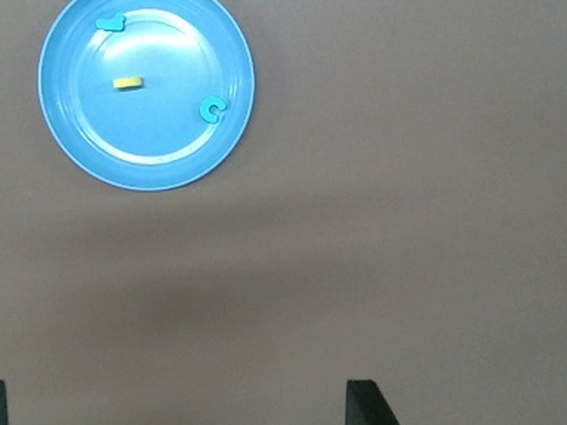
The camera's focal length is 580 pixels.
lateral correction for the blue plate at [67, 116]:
Left
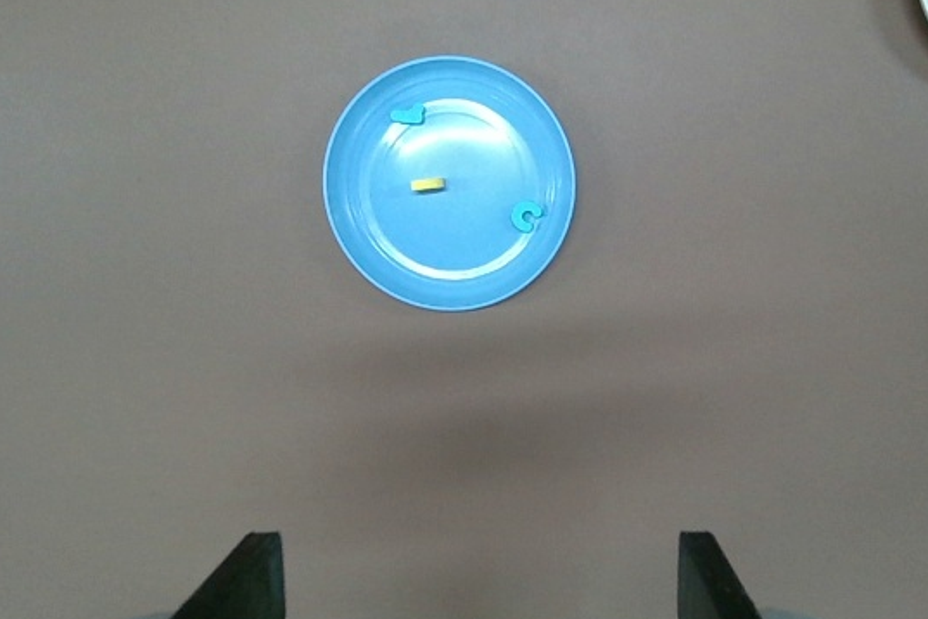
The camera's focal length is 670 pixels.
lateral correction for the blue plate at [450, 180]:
Left
